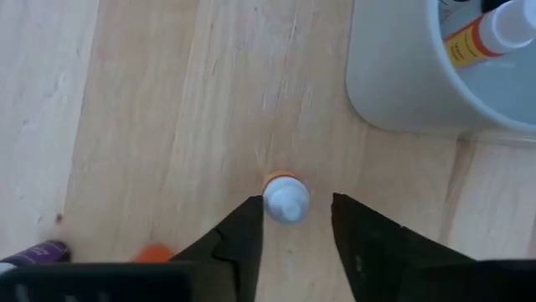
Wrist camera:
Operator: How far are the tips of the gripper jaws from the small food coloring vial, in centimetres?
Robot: 1.7 centimetres
